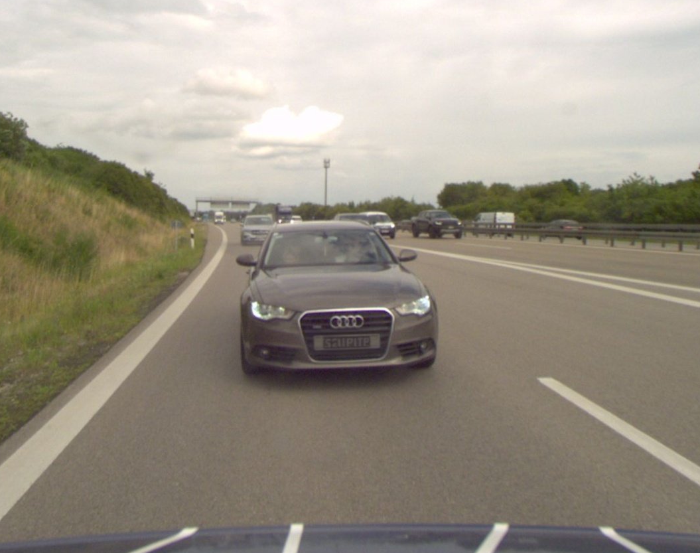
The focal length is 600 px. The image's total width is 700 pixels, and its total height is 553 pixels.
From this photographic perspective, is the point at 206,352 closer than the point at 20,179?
Yes

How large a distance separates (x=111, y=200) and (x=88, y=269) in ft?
96.1

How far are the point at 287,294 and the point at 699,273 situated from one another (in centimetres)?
1380

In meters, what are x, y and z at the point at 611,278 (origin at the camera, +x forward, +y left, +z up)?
(14.89, -6.03, 0.01)

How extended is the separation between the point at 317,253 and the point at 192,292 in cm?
681

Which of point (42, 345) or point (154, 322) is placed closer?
point (42, 345)

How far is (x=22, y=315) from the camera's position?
11299 mm

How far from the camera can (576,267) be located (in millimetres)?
17829

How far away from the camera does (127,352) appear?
745 cm

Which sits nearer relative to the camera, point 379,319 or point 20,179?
point 379,319

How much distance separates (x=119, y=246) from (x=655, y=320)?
22.1m

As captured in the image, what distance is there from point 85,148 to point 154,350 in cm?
7173

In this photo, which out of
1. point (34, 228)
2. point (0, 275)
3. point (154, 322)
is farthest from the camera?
point (34, 228)

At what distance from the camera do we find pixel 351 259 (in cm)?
758

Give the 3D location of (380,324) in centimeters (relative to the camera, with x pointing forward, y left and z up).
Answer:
(532, -22, -39)

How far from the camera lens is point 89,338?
8.47 meters

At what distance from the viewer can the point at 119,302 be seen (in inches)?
458

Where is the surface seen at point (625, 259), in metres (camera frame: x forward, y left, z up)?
(21.01, -8.98, 0.66)

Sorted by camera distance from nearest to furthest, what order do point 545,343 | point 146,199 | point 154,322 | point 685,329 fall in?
point 545,343, point 685,329, point 154,322, point 146,199

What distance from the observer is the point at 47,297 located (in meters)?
13.8

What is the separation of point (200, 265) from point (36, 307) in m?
7.40

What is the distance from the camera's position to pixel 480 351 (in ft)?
24.5

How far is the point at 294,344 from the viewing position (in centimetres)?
513
